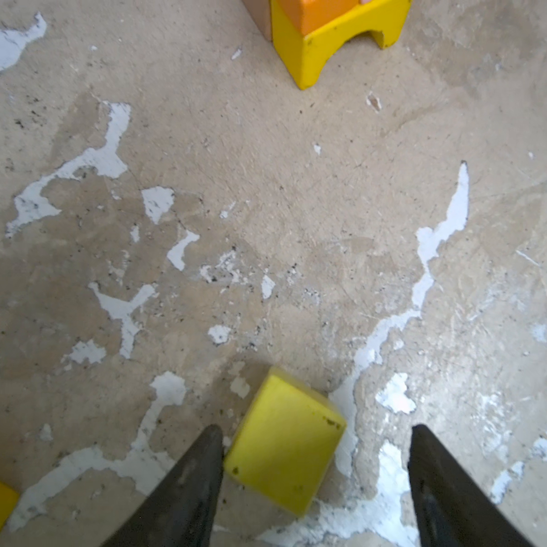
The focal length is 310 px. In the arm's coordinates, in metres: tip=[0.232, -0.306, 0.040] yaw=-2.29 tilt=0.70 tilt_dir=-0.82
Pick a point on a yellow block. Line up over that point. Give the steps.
Yellow block: pixel (293, 426)
Spot straight below the gripper: (314, 447)
Error right in the image ≈ -0.006 m
Error up in the image ≈ 0.005 m
Image right, in the arm's axes = (cos(yaw), sin(yaw)) = (cos(-2.29), sin(-2.29)) = (-0.659, -0.752)
Image up, in the arm's axes = (-sin(yaw), cos(yaw)) = (0.752, -0.659)
Move = error right · image right + error up · image up = -0.006 · (-0.659, -0.752) + 0.005 · (0.752, -0.659) = (0.008, 0.001) m
Target = tip + move = (0.232, -0.306) + (0.008, 0.001) = (0.240, -0.305) m
Distance to move = √(0.008² + 0.001²) = 0.008 m
Lined up before moving (within 0.02 m)? 0.008 < 0.02, so yes
